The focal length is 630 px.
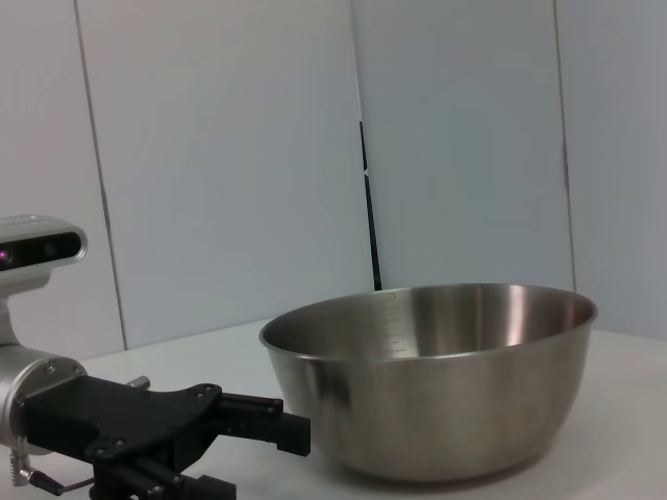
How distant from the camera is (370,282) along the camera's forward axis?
1.03 m

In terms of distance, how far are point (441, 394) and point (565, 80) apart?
1.480 feet

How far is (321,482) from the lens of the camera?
0.40m

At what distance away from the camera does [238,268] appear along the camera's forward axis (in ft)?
2.97

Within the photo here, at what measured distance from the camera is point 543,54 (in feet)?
2.23

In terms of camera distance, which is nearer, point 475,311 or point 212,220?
point 475,311

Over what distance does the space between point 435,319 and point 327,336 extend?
89 millimetres

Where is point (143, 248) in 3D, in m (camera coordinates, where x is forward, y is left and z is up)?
(0.832, 0.259, 0.004)

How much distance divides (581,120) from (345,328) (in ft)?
1.12

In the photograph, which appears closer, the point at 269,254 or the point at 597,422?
the point at 597,422

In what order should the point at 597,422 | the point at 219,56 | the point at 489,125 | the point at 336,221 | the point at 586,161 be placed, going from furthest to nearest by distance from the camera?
1. the point at 336,221
2. the point at 219,56
3. the point at 489,125
4. the point at 586,161
5. the point at 597,422

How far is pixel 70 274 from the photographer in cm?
78.8

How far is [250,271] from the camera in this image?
3.006 ft

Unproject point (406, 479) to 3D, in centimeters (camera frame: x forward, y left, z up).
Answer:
(36.9, -3.9, -13.3)

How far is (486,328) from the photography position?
49.2 centimetres

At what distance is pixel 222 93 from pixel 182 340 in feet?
1.13

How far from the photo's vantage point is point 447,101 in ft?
2.70

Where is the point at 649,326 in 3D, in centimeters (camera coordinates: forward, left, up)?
(63.4, -30.7, -7.5)

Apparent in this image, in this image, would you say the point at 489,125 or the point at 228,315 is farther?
the point at 228,315

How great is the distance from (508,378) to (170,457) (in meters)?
0.17

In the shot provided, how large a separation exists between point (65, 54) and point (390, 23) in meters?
0.43

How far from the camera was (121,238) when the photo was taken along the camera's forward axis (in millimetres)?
817

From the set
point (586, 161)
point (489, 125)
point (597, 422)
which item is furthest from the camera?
point (489, 125)
